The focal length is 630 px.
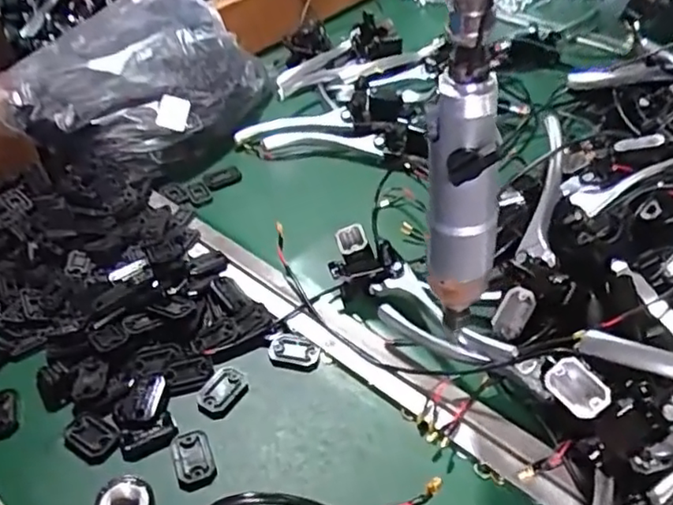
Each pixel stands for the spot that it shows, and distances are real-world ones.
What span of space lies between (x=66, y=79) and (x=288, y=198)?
10.61 inches

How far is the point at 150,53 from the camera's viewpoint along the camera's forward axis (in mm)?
723

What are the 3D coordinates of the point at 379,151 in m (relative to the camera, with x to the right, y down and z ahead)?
(0.049, -0.114, 0.718)

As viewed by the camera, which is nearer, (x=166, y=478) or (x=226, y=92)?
(x=166, y=478)

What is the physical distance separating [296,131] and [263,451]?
407 mm

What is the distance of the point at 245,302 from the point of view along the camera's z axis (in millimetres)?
557

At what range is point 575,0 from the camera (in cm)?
103.8

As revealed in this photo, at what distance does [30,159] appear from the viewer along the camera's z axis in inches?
26.95

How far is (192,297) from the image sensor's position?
55.5 cm

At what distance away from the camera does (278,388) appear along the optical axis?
0.506 meters

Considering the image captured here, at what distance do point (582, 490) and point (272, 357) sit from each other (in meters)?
0.252

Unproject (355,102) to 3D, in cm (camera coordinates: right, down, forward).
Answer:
(2.2, -17.8, 75.5)

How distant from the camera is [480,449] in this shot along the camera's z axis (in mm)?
452

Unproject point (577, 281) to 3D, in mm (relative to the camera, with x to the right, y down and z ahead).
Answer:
(183, 22, 484)

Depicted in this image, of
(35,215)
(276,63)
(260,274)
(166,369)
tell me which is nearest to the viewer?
(166,369)

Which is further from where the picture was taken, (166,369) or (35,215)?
(35,215)

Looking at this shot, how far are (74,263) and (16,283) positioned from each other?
0.055 metres

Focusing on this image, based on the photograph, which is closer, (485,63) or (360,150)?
(485,63)

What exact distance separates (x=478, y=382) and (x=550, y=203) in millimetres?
167

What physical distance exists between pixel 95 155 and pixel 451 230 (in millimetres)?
466

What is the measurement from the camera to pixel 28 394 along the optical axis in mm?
504

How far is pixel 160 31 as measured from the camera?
2.447 feet

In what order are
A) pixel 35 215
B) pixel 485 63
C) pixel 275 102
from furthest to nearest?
pixel 275 102 → pixel 35 215 → pixel 485 63
